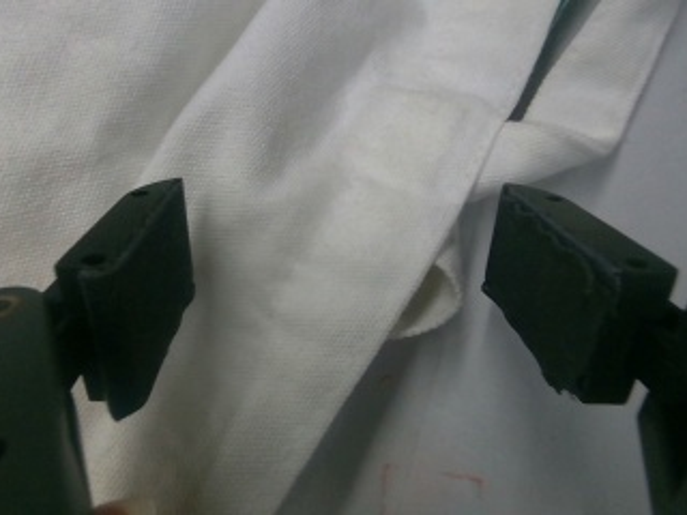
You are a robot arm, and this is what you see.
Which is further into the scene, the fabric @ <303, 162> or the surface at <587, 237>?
The fabric @ <303, 162>, I'd say.
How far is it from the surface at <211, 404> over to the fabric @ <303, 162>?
They're about 0.052 m apart.
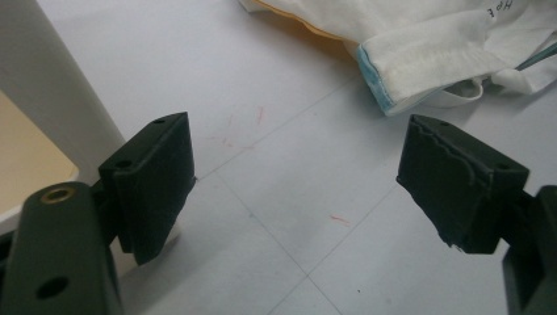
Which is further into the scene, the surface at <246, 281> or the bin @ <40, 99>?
The surface at <246, 281>, I'd say.
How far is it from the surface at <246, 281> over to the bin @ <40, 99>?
They're about 0.129 m apart.
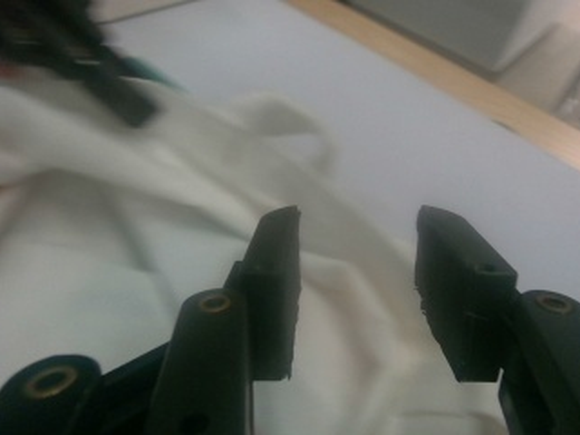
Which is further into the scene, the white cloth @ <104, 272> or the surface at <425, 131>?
The surface at <425, 131>, I'd say.
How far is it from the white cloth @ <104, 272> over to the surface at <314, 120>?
They're about 0.196 m apart.
